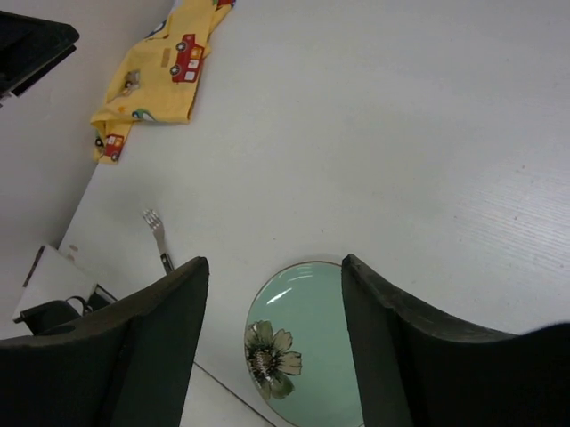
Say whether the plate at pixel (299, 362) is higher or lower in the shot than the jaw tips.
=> The plate at pixel (299, 362) is lower in the shot.
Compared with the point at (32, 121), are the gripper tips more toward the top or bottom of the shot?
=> The gripper tips are closer to the bottom edge than the point at (32, 121).
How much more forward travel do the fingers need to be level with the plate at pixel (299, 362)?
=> 6.2 cm.
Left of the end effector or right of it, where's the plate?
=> Right, that's it.
